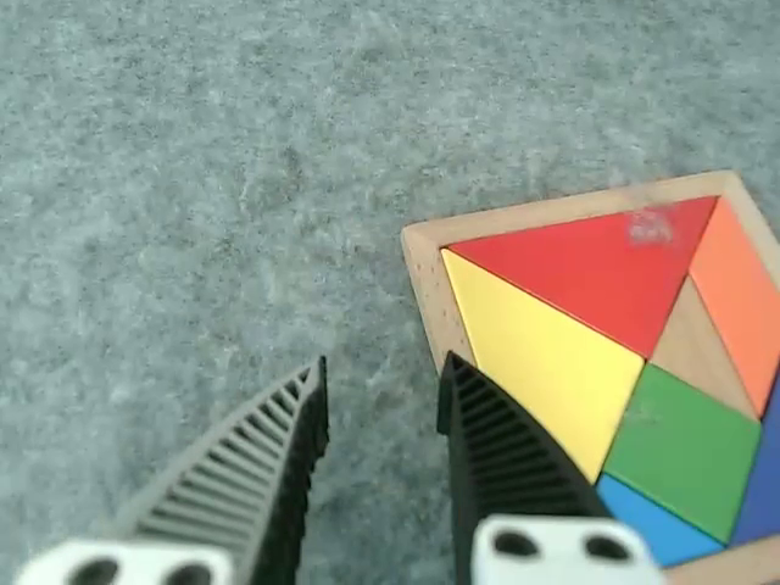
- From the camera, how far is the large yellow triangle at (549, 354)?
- 16.0 centimetres, roughly.
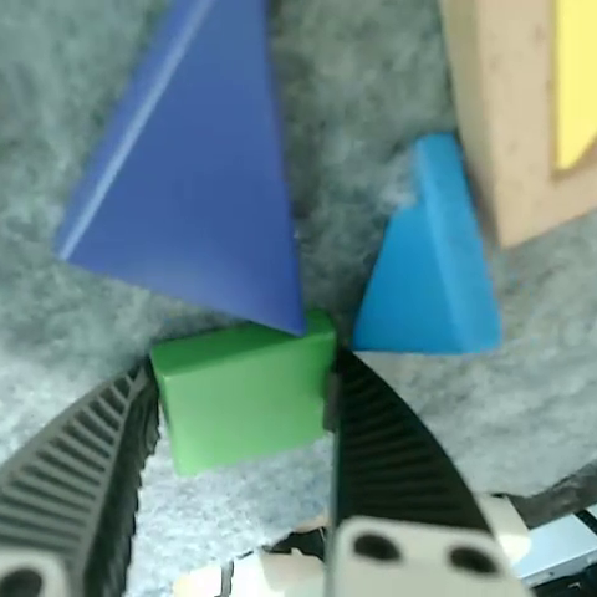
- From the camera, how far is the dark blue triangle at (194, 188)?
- 7.7 centimetres, roughly.
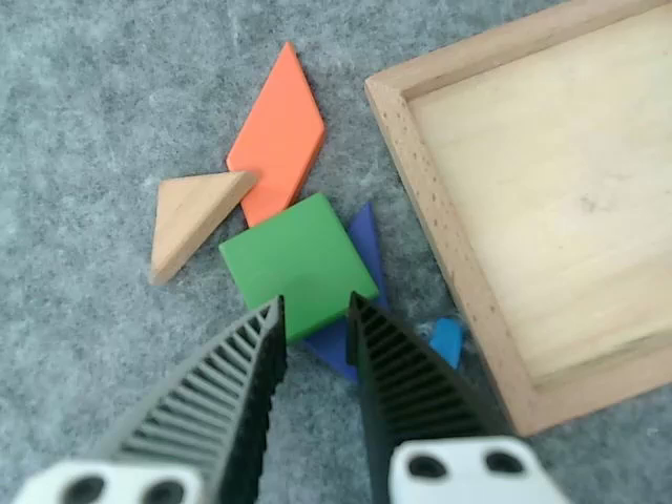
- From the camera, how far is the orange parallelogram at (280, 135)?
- 15.7 centimetres, roughly.
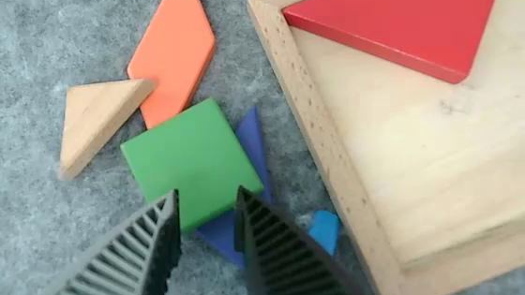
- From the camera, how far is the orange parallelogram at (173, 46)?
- 15.7 centimetres, roughly.
